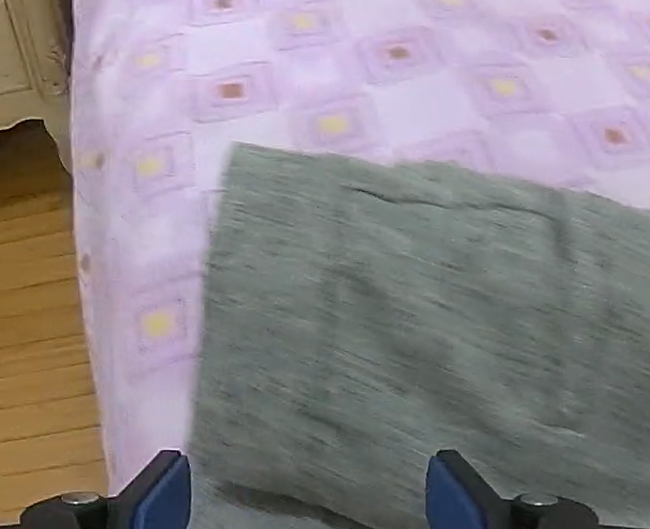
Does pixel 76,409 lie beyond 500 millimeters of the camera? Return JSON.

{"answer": true}

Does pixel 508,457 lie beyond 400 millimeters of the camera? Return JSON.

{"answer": false}

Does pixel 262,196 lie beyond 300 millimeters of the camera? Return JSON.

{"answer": false}

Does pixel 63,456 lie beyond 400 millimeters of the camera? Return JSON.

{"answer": true}

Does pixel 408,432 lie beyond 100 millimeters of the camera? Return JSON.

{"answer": true}

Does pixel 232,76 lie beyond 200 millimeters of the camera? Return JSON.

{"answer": true}

